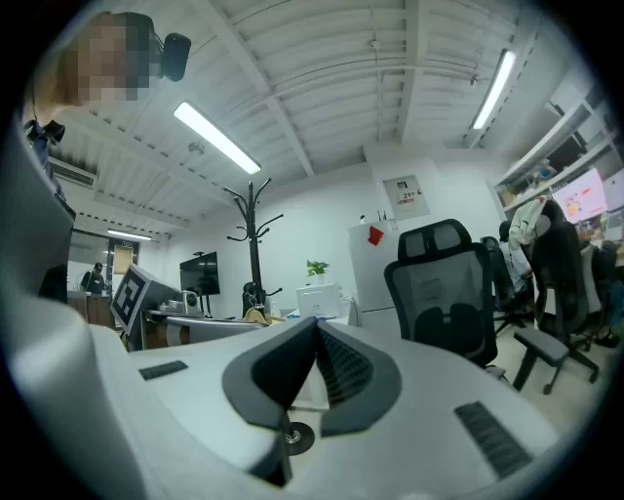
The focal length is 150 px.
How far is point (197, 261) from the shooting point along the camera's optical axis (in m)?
2.267

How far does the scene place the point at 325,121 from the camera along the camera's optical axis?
1.506 metres

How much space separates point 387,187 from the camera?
1699 mm

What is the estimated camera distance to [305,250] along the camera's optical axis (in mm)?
2076

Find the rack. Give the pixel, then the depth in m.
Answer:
(254, 245), 0.782 m

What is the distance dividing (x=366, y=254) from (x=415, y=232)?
2.294ft

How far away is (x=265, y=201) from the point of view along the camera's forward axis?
2440mm

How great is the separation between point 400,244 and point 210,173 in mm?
2733

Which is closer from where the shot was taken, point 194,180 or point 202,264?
point 194,180

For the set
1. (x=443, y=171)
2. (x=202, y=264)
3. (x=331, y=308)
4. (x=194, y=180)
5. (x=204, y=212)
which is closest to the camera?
(x=331, y=308)

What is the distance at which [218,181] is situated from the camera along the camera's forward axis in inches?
85.53

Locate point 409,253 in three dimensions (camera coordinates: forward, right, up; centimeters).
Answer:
(63.8, 46.2, -2.9)

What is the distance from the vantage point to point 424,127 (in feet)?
4.894

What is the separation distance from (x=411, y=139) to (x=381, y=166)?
737 mm

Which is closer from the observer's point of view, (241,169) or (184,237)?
(241,169)

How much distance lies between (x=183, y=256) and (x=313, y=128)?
391.5cm

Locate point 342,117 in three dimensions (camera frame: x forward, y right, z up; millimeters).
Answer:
(1463, 354, 1615)

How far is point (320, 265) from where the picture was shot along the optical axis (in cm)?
127.2
